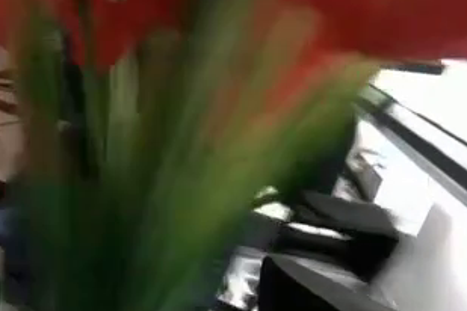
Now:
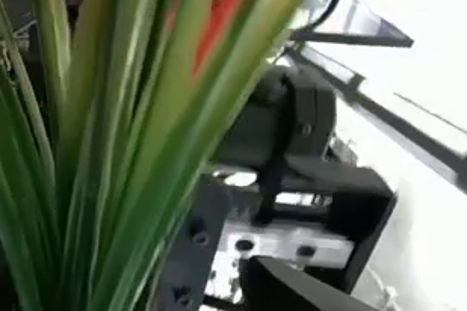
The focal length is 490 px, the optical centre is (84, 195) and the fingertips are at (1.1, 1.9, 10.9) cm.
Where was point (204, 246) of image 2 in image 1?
[216, 271]
